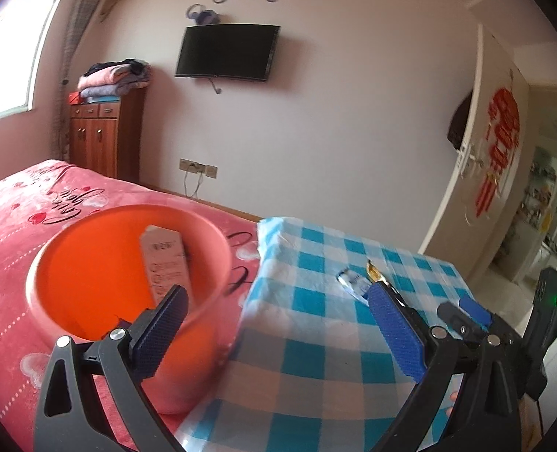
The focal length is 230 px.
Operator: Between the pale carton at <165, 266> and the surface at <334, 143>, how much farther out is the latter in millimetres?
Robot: 1143 mm.
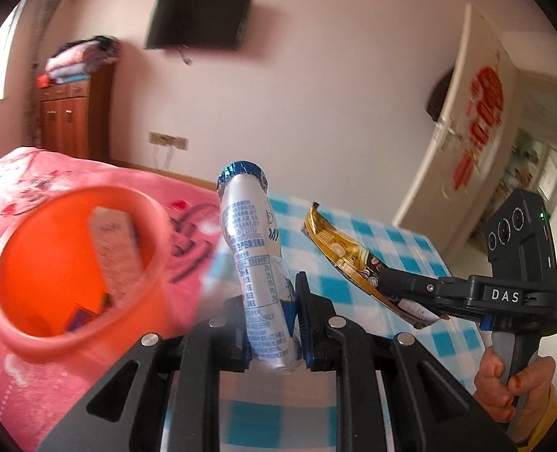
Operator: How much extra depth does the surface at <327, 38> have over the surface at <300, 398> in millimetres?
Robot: 803 mm.
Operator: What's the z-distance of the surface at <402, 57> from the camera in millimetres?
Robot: 987 mm.
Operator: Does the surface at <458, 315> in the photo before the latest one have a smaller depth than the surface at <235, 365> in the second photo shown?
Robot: Nope.
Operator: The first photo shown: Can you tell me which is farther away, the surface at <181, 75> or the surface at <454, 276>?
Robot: The surface at <181, 75>.
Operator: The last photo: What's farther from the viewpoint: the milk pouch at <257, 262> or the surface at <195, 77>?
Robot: The surface at <195, 77>.
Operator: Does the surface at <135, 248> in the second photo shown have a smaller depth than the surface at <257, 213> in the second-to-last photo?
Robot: Yep.
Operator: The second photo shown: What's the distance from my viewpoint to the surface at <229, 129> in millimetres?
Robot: 1419 mm.
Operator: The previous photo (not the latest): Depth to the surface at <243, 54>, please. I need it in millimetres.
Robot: 1147 mm.
